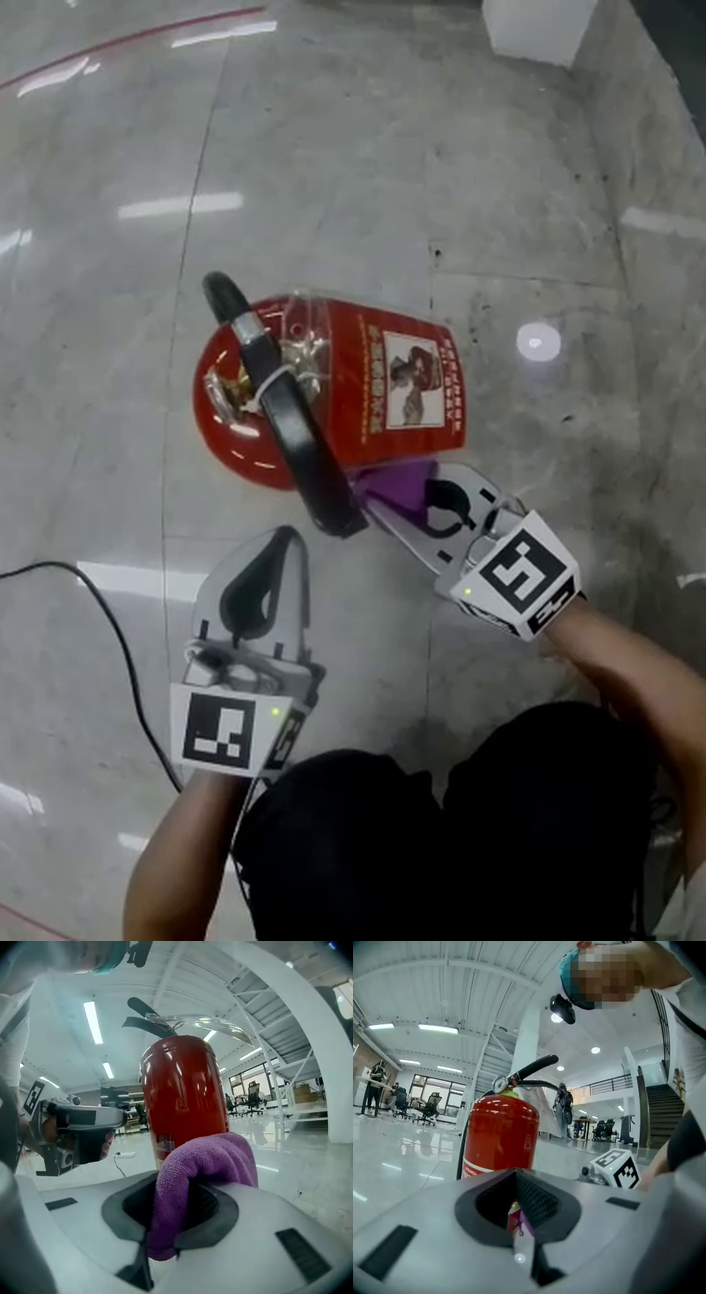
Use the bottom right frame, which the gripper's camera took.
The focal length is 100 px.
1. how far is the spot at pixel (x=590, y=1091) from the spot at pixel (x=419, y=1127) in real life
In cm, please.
809.8 centimetres
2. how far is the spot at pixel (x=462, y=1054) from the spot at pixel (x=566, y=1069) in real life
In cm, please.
678.8 centimetres
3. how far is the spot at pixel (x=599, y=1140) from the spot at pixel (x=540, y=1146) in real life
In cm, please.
419.7 centimetres
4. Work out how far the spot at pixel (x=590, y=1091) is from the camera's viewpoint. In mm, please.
6163 millimetres
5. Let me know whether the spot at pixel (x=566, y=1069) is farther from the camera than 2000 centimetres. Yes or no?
No
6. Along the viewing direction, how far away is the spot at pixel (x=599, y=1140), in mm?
3865 millimetres
